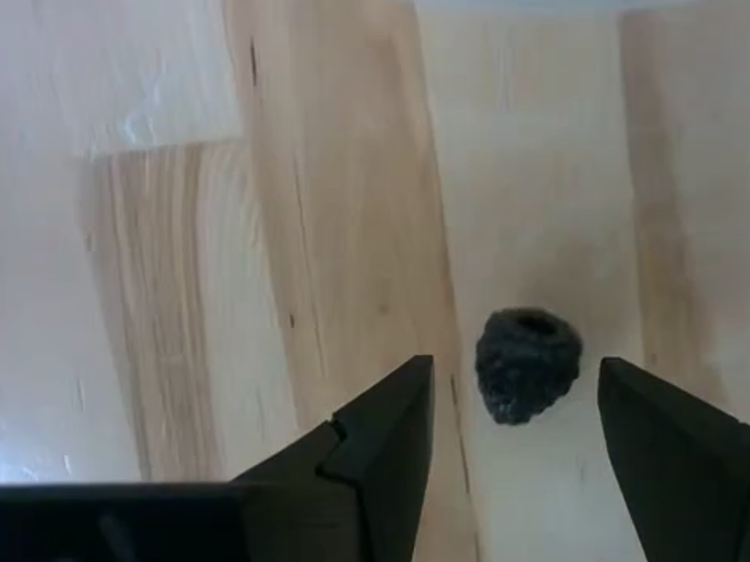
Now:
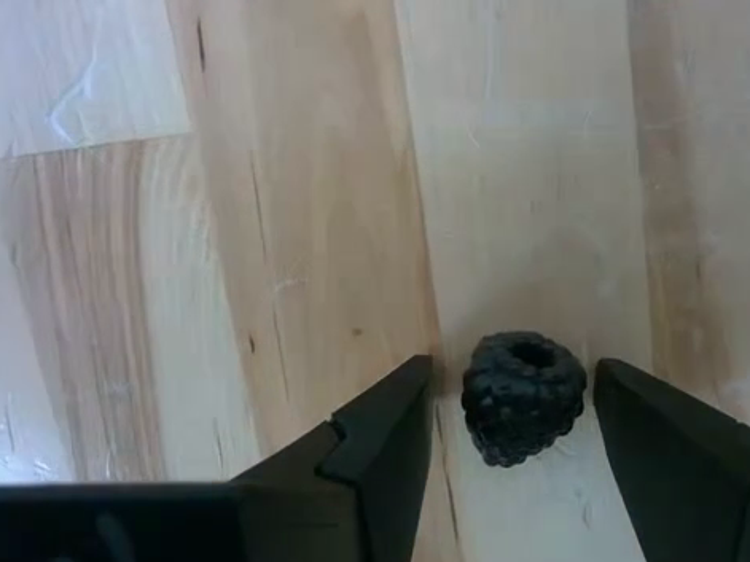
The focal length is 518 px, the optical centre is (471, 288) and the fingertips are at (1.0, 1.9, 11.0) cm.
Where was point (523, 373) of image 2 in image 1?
[529, 339]
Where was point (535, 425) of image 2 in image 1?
[539, 385]
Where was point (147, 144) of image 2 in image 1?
[205, 147]
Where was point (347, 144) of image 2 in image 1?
[377, 148]
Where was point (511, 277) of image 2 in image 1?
[518, 261]
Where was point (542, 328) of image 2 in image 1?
[544, 304]
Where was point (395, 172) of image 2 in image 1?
[418, 173]
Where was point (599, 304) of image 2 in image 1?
[594, 286]
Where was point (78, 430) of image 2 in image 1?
[139, 397]
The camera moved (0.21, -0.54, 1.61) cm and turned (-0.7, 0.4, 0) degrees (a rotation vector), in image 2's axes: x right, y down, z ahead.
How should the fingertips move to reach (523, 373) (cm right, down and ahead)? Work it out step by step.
In image 1: (529, 339)
Lens distortion: small
With the camera's turn undone = (529, 339) rotated by (0.7, -0.4, 0) degrees = (525, 333)
Disparity in y = 333 - 373 = -40 px
Pixels from centre = 333 - 288 = 45 px
Depth = (focal length * move down - pixels from centre * move ahead) / disparity = (518 * (-0.54) - 45 * 1.61) / (-40) = (-279.72 - 72.45) / (-40) = -352.17 / (-40) = 8.8 cm
Right of the camera = (x - centre x) * depth / focal length = (523 - 471) * 8.8 / 518 = 0.9 cm
Down from the camera = (y - centre y) * depth / focal length = (373 - 288) * 8.8 / 518 = 1.4 cm
Offset = (right, down, depth) - fingertips = (0.9, 1.4, 8.8) - (1.0, 1.9, 11.0) = (-0.1, -0.5, -2.2) cm
Between the fingers? maybe
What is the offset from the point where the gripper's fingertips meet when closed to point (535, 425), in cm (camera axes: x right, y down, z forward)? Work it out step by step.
In image 1: (539, 385)
Lens distortion: small
With the camera's turn undone = (539, 385) rotated by (0.7, -0.4, 0) degrees = (535, 378)
Disparity in y = 378 - 425 = -47 px
Pixels from centre = 378 - 288 = 90 px
Depth = (focal length * move down - pixels from centre * move ahead) / disparity = (518 * (-0.54) - 90 * 1.61) / (-47) = (-279.72 - 144.9) / (-47) = -424.62 / (-47) = 9.0 cm
Right of the camera = (x - centre x) * depth / focal length = (535 - 471) * 9.0 / 518 = 1.1 cm
Down from the camera = (y - centre y) * depth / focal length = (425 - 288) * 9.0 / 518 = 2.4 cm
Offset = (right, down, depth) - fingertips = (1.1, 2.4, 9.0) - (1.0, 1.9, 11.0) = (0.1, 0.5, -2.0) cm
Between the fingers? yes
